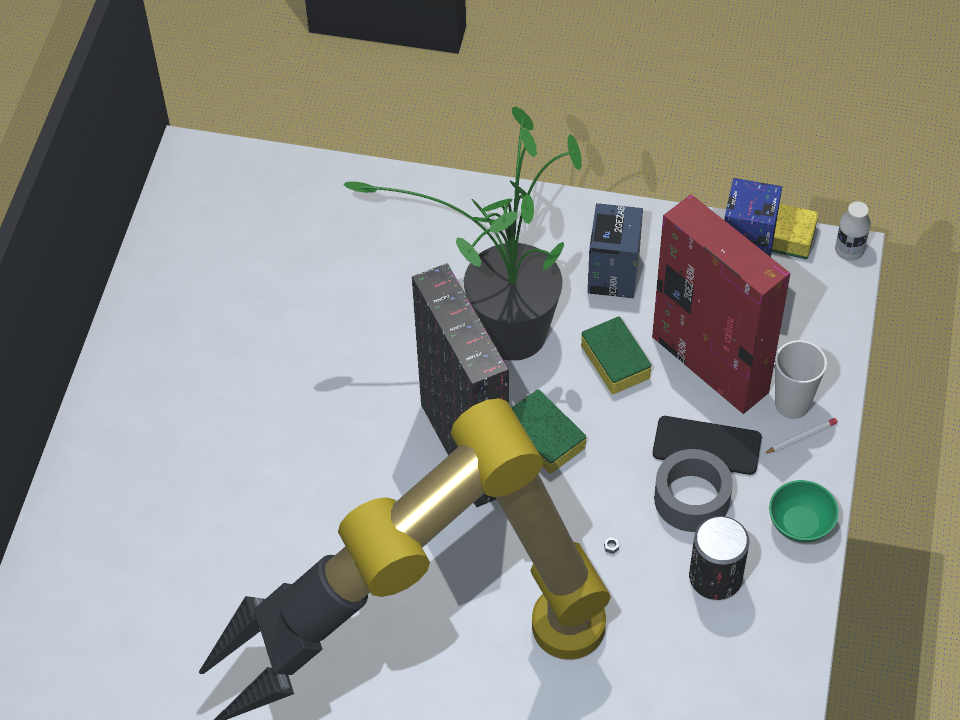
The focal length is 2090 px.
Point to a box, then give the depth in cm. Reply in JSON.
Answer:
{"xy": [614, 250], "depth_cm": 306.6}

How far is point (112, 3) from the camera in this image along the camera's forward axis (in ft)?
9.87

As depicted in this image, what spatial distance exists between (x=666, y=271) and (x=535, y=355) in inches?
10.21

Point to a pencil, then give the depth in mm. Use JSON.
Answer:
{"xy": [802, 435], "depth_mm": 3007}

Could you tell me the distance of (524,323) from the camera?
298.7 centimetres

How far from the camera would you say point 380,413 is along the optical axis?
305.0 cm

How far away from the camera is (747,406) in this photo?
302.9cm

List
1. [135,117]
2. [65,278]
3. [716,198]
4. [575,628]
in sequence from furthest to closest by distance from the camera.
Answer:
[716,198] → [135,117] → [65,278] → [575,628]

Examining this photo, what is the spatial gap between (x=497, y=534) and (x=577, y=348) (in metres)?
0.34

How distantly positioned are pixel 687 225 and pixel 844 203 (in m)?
1.49

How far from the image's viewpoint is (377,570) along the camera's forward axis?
2306mm

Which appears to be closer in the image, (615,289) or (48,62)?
(615,289)

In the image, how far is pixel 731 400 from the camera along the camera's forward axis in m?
3.04

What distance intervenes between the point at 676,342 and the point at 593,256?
0.579ft

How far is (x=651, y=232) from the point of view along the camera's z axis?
10.593ft

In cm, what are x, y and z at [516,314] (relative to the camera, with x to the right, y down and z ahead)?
(5.2, -6.5, 298.8)

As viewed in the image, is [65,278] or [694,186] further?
[694,186]

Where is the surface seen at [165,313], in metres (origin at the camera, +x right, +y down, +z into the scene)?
(-0.475, -0.070, 3.157)

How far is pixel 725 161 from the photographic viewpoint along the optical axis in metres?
4.34
